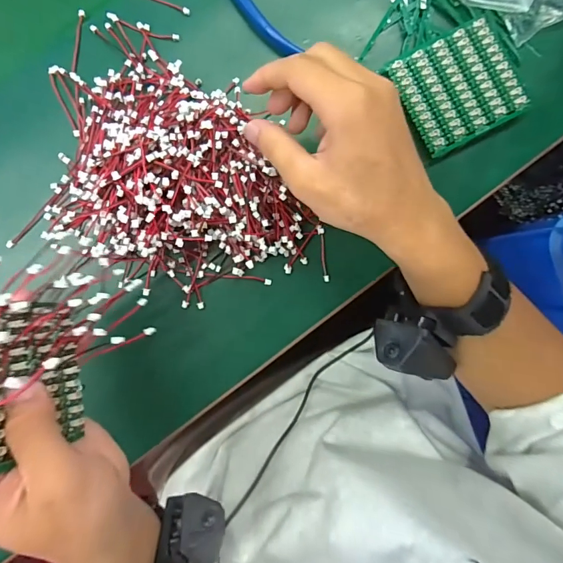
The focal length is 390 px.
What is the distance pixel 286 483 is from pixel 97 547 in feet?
0.70

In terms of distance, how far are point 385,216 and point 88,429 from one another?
0.22 meters

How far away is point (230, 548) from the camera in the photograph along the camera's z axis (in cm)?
36.7

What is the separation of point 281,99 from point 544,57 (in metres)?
0.24

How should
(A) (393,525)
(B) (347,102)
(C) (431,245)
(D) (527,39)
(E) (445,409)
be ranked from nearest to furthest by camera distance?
(B) (347,102) → (C) (431,245) → (A) (393,525) → (D) (527,39) → (E) (445,409)

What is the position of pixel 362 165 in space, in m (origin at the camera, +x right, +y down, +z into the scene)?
(0.041, -0.061, 0.197)

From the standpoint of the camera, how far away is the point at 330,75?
18.7 centimetres

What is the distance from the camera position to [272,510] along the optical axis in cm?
37.2

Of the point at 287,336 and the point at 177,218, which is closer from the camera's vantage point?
the point at 177,218

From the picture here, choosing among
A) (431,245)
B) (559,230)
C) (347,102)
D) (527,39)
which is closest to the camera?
(347,102)

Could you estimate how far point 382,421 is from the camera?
0.39m

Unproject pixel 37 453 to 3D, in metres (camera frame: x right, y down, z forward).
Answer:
(-0.115, 0.080, 0.189)

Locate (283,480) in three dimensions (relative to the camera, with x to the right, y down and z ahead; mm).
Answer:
(1, 183, 390)

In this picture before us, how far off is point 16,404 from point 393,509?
0.24m

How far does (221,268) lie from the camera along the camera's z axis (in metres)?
0.30

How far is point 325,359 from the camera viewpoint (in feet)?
1.39

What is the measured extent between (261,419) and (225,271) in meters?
0.20

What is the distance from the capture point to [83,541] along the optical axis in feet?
0.66

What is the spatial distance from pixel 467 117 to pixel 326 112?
16.3 cm

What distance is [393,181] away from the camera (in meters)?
0.20

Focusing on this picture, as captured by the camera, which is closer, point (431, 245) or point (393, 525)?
point (431, 245)

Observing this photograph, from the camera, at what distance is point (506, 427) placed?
31.0cm

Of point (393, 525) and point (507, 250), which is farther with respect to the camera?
point (507, 250)
